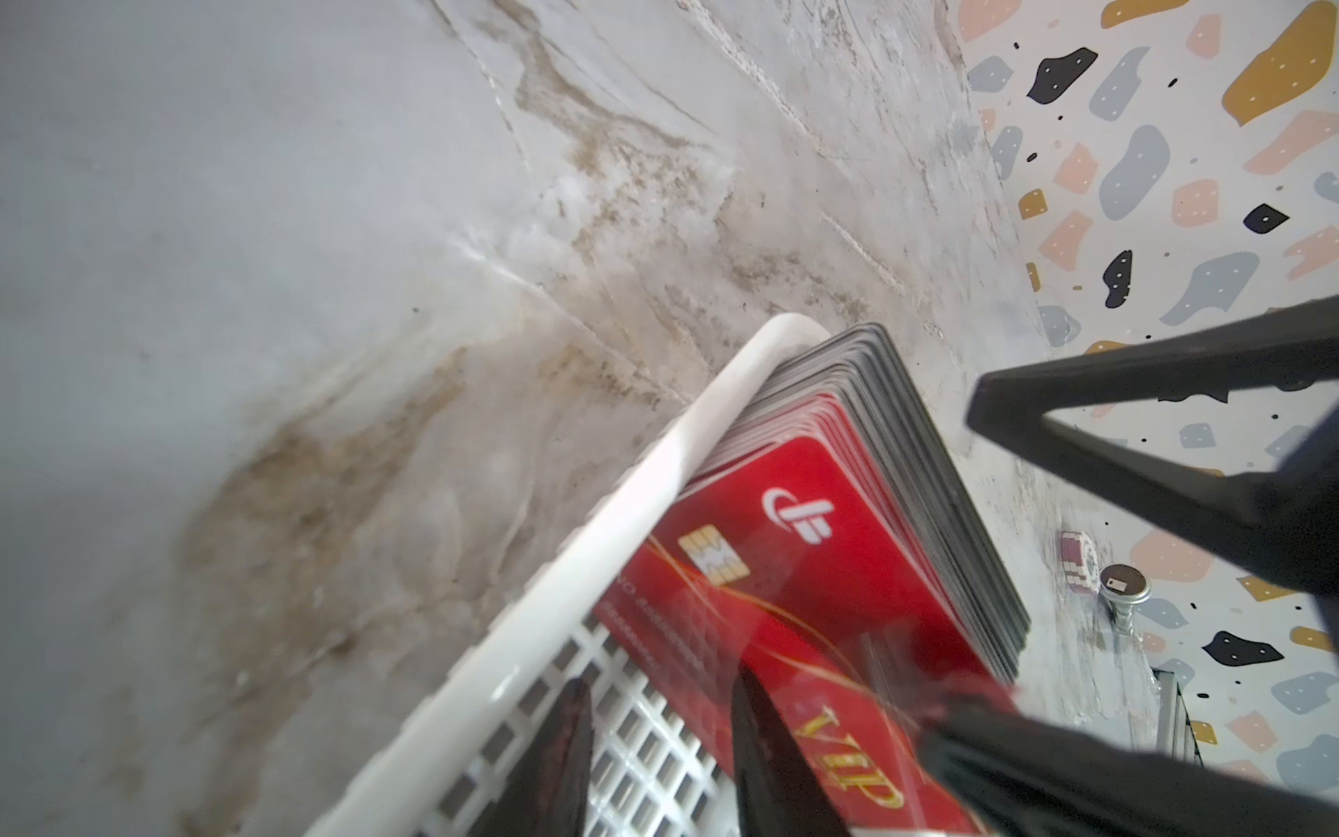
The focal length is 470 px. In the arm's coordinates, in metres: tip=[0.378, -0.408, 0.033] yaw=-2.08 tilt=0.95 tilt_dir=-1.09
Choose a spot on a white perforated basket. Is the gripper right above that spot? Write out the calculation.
White perforated basket: pixel (617, 508)
Where the gripper would land: (631, 691)
Gap right in the image ≈ -0.027 m
Gap up in the image ≈ 0.032 m
Image right, in the arm's axes = (cos(yaw), sin(yaw)) = (cos(-2.08), sin(-2.08)) = (-0.487, -0.873)
Image up, in the arm's axes = (-sin(yaw), cos(yaw)) = (0.873, -0.487)
Move = gap right * image right + gap up * image up = -0.027 * (-0.487, -0.873) + 0.032 * (0.873, -0.487) = (0.041, 0.008) m
Goal = tip + move = (0.378, -0.408) + (0.041, 0.008) = (0.419, -0.400) m
Length of the move = sqrt(0.041^2 + 0.008^2) = 0.042 m
Lined up (within 0.02 m)? 0.042 >= 0.02, so no
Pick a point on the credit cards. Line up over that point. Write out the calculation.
Credit cards: pixel (811, 549)
Where the gripper would land: (631, 691)
Gap right in the image ≈ 0.008 m
Gap up in the image ≈ 0.027 m
Image right, in the arm's axes = (cos(yaw), sin(yaw)) = (cos(-2.08), sin(-2.08)) = (-0.487, -0.873)
Image up, in the arm's axes = (-sin(yaw), cos(yaw)) = (0.873, -0.487)
Move = gap right * image right + gap up * image up = 0.008 * (-0.487, -0.873) + 0.027 * (0.873, -0.487) = (0.020, -0.020) m
Goal = tip + move = (0.378, -0.408) + (0.020, -0.020) = (0.398, -0.428) m
Length of the move = sqrt(0.020^2 + (-0.020)^2) = 0.028 m
Lined up before the move (within 0.02 m)? 0.028 >= 0.02, so no
